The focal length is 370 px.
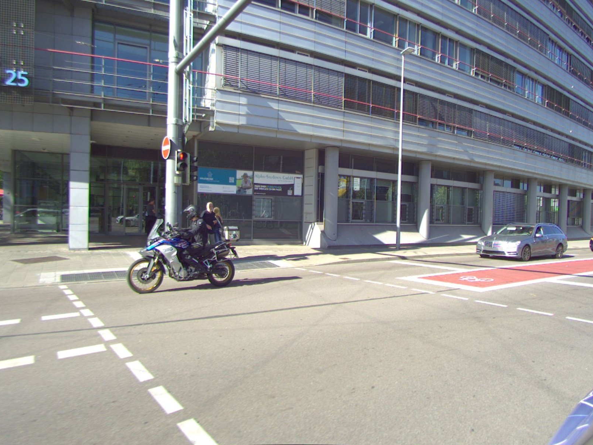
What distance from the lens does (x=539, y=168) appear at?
24271 mm

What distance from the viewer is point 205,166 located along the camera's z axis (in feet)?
50.0

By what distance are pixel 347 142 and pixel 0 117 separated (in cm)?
1253

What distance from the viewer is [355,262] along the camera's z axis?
1253 cm

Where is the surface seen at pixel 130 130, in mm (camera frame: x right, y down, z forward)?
(-6632, -3540, 14655)

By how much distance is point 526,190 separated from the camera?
84.2 ft

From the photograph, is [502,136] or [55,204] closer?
[55,204]

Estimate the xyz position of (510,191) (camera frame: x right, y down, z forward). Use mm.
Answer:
(14251, -2014, 24517)

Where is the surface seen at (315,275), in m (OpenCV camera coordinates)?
(0.50, 1.32, 9.53)

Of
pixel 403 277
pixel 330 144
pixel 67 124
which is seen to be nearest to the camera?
pixel 403 277

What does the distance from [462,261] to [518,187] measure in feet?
50.2

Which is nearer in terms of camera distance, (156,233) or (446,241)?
(156,233)

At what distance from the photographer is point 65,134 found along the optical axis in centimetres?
1294

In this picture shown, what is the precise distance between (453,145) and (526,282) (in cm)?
1169

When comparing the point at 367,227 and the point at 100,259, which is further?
the point at 367,227

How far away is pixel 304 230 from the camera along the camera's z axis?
17.0 meters

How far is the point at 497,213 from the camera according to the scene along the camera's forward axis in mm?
23745

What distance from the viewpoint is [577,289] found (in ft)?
26.6

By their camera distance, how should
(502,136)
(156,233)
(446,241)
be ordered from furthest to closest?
(502,136)
(446,241)
(156,233)

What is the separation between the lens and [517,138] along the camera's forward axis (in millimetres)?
22609

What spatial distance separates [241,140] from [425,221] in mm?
10157

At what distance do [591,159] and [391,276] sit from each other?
1224 inches

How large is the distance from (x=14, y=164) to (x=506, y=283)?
19.5m
